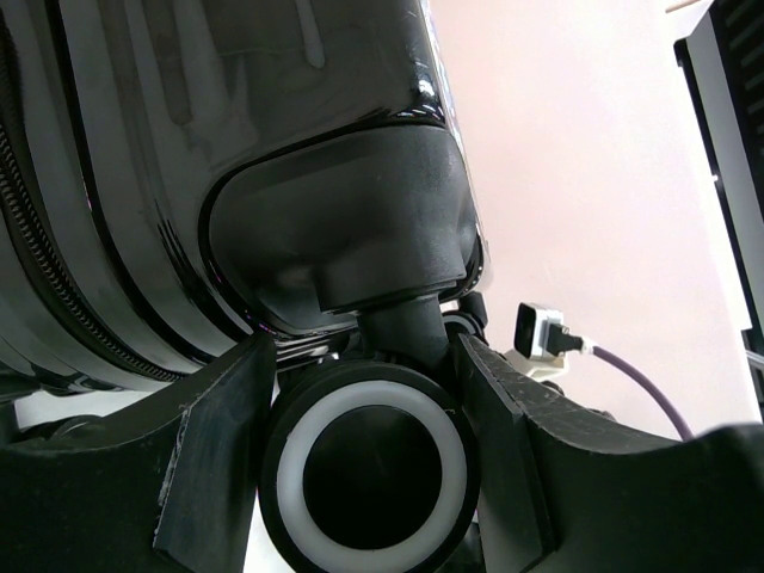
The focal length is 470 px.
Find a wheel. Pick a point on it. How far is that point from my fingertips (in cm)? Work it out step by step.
Where the fingertips would meet: at (365, 338), depth ≈ 14.9 cm
Wheel: at (370, 480), depth ≈ 10.2 cm
Forward = object depth - fingertip depth = 10.2 - 14.9 = -4.7 cm
Right of the fingertips ≈ 0.3 cm
Down from the fingertips ≈ 2.7 cm
Distance = sqrt(forward^2 + right^2 + down^2) = sqrt((-4.7)^2 + 0.3^2 + 2.7^2) = 5.4 cm
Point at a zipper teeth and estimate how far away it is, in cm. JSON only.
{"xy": [25, 220], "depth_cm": 15.1}
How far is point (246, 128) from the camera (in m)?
0.12
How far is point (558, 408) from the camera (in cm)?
8.4
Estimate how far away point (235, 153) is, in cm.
12.5
